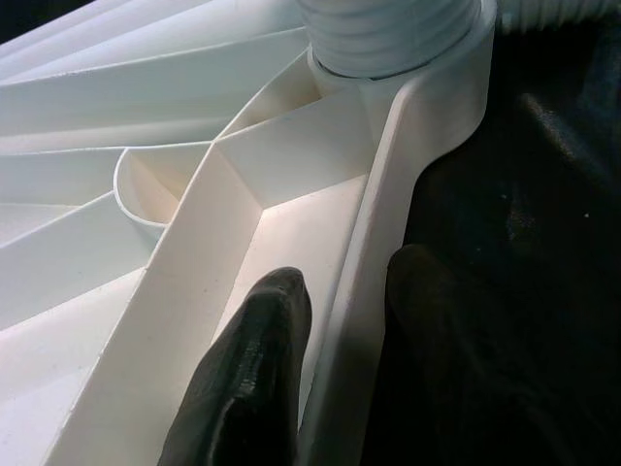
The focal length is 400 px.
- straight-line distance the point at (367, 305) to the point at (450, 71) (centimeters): 7
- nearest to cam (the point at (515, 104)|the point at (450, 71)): point at (450, 71)
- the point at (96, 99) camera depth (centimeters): 18
